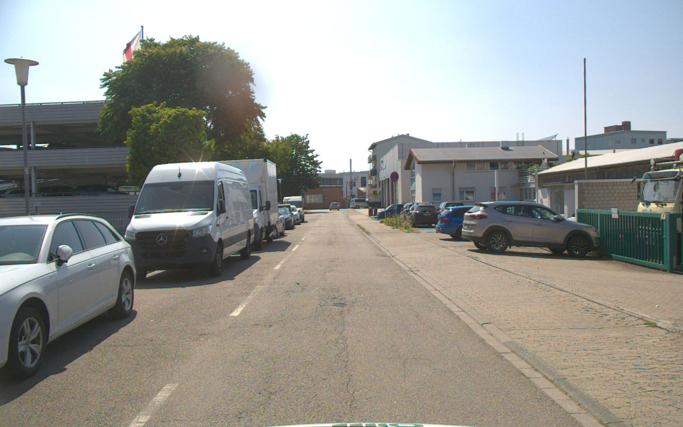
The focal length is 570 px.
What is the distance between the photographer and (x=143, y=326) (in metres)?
8.18

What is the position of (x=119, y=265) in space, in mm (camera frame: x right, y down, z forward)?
(-3116, 726, 7854)

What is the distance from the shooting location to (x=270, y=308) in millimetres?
9223

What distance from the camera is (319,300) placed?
10007mm

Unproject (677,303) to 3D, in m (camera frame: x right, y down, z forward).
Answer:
(5.60, 1.51, 9.74)

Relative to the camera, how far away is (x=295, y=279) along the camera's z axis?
42.1 ft

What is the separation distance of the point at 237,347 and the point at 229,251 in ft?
23.6

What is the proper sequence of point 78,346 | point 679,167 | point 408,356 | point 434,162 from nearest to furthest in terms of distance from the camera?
point 408,356 < point 78,346 < point 679,167 < point 434,162

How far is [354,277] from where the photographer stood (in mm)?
13174

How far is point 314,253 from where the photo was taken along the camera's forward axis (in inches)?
767

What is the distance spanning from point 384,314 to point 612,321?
3.17m

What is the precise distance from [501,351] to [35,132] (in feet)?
139

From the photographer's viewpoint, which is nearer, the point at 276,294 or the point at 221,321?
the point at 221,321

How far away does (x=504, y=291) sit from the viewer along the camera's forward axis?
10461mm

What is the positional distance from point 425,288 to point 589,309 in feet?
11.4

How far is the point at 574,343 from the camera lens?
665cm

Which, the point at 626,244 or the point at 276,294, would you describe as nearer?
the point at 276,294

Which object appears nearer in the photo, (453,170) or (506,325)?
(506,325)

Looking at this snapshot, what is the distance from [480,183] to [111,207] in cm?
3449

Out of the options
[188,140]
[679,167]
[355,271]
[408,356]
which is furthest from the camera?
[188,140]

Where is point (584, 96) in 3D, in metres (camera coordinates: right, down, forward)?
(8.79, -4.01, 21.24)

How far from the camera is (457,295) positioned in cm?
1034

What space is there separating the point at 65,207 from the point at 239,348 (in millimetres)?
38094
